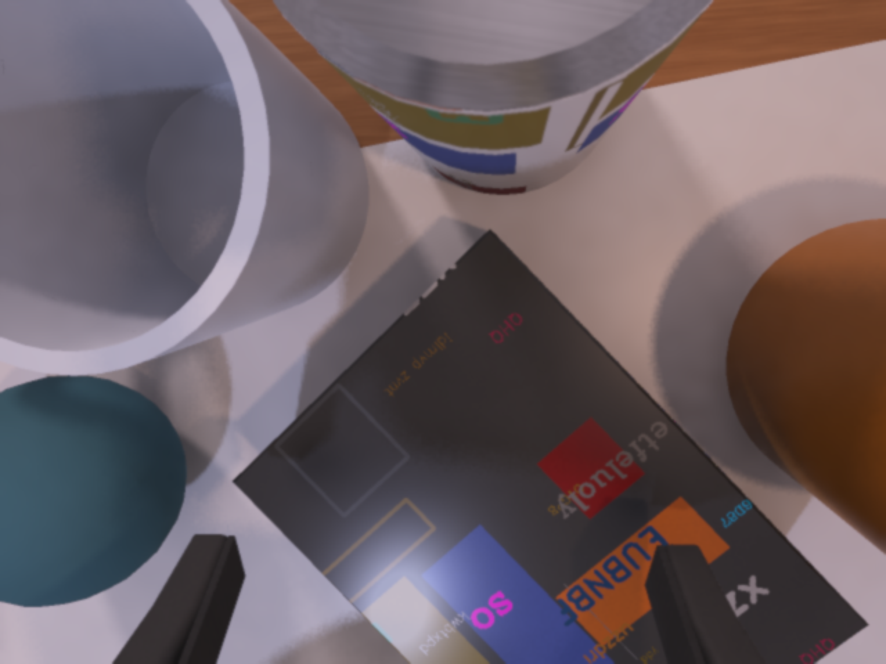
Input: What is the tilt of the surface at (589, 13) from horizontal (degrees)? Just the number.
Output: 0
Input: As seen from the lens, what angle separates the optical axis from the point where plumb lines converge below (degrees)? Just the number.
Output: 10
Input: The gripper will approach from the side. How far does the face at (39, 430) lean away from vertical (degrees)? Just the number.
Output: 40
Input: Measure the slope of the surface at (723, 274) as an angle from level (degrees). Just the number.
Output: 0
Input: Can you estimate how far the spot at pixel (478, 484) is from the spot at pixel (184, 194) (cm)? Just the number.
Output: 13
